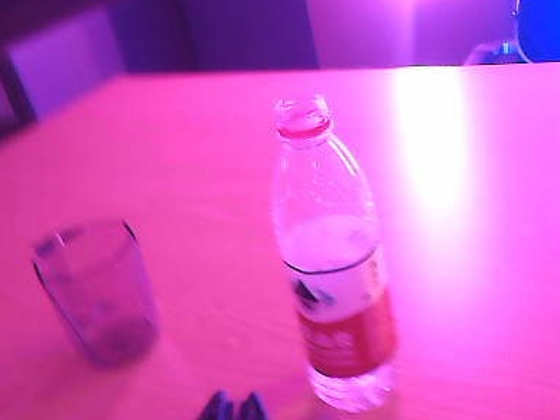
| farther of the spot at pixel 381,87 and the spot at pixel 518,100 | The spot at pixel 381,87 |
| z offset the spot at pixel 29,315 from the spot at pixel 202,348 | 10 cm |
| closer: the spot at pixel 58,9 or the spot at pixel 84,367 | The spot at pixel 84,367 |
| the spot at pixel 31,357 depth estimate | 60 cm |
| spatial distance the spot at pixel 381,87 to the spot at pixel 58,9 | 154 cm |
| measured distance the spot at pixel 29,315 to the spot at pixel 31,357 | 7 cm |
